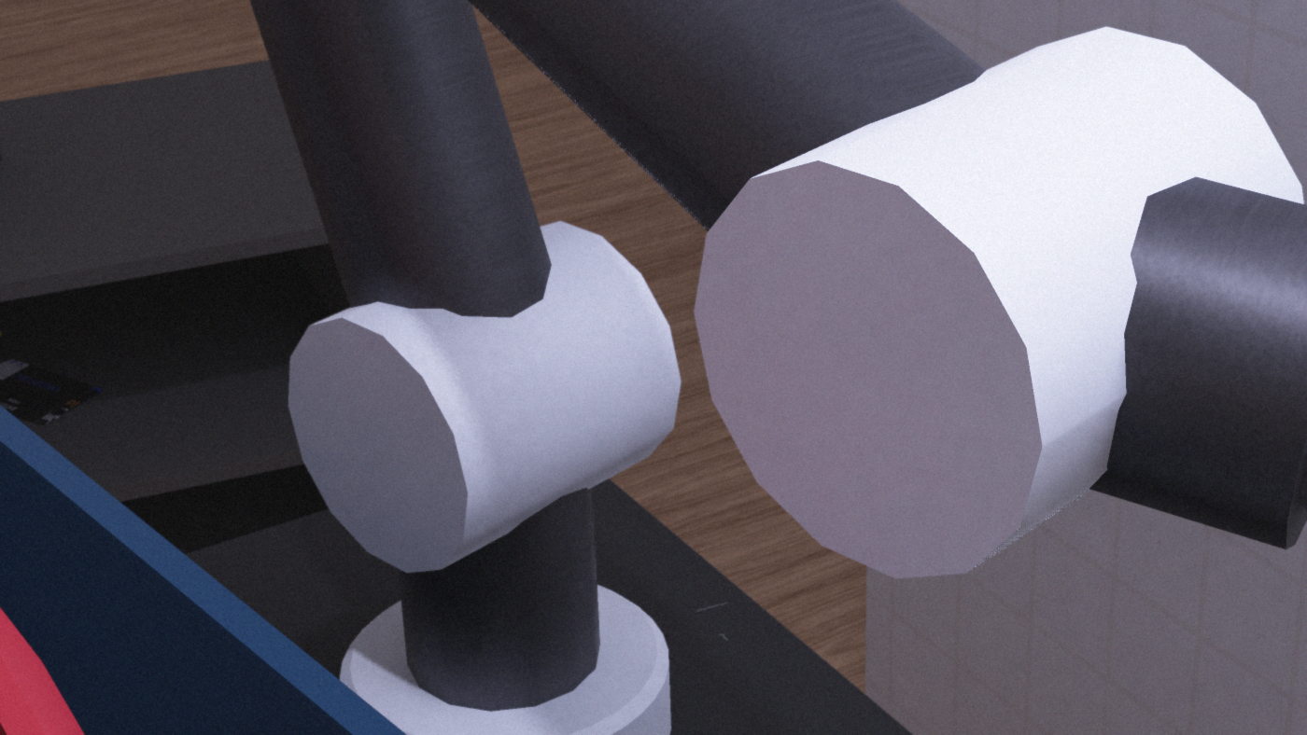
From where this photo was taken, how far away is the spot at pixel (x=644, y=499)?
A. 1220 cm
B. 254 cm
C. 557 cm
D. 2673 cm
Answer:
B
Nearer to camera: the spot at pixel (x=487, y=31), or the spot at pixel (x=509, y=215)?
A. the spot at pixel (x=509, y=215)
B. the spot at pixel (x=487, y=31)
Answer:
A
Say which is more distant from the camera: the spot at pixel (x=573, y=422) or the spot at pixel (x=1047, y=367).
A. the spot at pixel (x=1047, y=367)
B. the spot at pixel (x=573, y=422)
Answer:
B
